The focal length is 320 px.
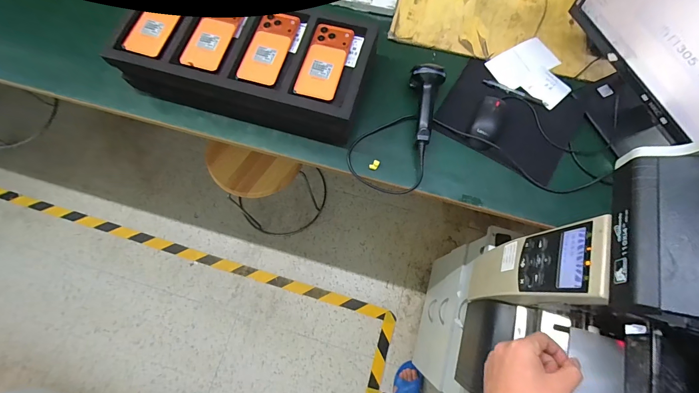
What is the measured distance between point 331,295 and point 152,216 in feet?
2.676

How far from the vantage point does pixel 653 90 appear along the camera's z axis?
564 millimetres

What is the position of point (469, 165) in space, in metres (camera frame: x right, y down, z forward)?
(0.237, -0.062, 0.635)

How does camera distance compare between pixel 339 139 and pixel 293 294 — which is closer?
pixel 339 139

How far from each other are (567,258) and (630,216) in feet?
0.292

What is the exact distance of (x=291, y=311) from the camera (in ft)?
4.090

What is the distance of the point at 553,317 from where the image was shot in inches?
18.23

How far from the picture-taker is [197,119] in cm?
66.6

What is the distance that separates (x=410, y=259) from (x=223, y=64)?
0.992 metres

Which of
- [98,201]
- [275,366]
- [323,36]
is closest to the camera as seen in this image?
[323,36]

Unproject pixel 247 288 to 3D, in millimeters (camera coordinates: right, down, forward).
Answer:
(-406, 364, 1273)

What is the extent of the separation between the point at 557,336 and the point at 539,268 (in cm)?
10.7

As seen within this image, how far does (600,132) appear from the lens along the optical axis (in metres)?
0.642

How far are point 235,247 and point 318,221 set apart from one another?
1.162ft

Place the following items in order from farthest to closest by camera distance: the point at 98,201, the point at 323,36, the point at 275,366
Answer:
the point at 98,201
the point at 275,366
the point at 323,36

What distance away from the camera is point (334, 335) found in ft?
4.001

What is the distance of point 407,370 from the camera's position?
1.166 m

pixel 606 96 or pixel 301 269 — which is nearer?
pixel 606 96

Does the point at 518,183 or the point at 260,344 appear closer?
the point at 518,183

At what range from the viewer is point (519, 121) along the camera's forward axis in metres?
0.647

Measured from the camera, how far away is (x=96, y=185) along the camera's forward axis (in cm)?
136.9

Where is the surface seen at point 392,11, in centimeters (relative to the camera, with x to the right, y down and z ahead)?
(9.7, -42.0, 72.8)

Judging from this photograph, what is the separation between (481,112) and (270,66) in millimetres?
426
